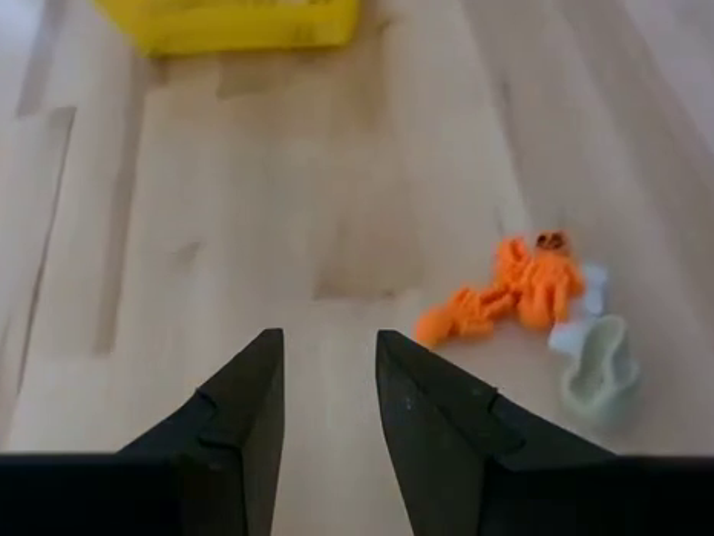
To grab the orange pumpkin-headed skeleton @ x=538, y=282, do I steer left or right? right
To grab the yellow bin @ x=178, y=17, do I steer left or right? left
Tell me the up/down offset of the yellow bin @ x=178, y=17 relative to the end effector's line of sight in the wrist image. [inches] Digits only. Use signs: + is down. -3.5
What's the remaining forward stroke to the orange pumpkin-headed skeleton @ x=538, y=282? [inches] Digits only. 2.3
